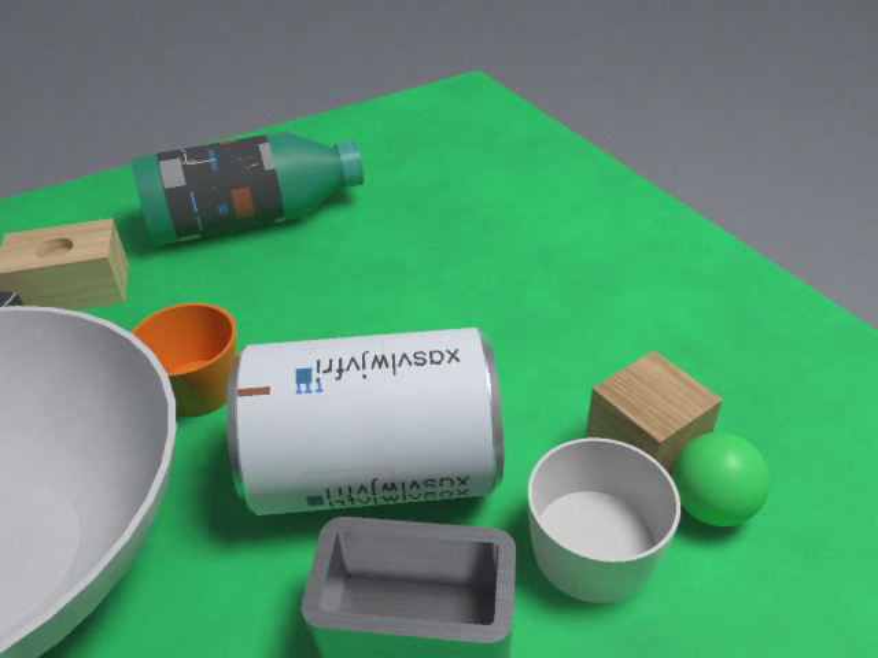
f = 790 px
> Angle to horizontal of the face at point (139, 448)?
~52 degrees.
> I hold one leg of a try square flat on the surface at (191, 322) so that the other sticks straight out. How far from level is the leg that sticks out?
~11 degrees.
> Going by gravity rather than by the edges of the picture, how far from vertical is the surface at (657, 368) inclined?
~90 degrees.
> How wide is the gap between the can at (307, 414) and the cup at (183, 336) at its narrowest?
~2 centimetres.
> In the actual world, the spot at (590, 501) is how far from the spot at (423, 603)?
~9 centimetres.
